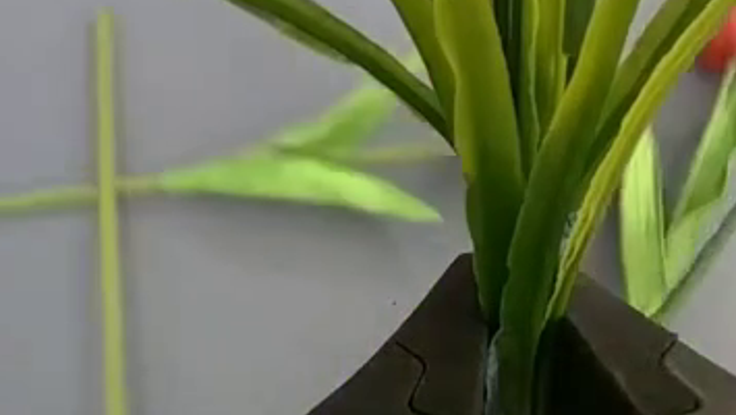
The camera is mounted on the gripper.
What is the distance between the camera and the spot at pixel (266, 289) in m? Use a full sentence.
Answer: The camera sees the spot at pixel (266, 289) at a depth of 0.255 m.
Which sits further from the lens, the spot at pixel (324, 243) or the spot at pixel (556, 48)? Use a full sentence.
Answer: Of the spot at pixel (556, 48) and the spot at pixel (324, 243), the one farther from the camera is the spot at pixel (324, 243).
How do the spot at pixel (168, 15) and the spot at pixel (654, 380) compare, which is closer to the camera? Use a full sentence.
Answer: The spot at pixel (168, 15) and the spot at pixel (654, 380) differ in depth, and the closer of them is the spot at pixel (654, 380).
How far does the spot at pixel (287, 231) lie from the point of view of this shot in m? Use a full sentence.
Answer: The distance between the lens and the spot at pixel (287, 231) is 0.259 m.
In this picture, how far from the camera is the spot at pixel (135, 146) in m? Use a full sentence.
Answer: In this image, the depth of the spot at pixel (135, 146) is roughly 0.276 m.
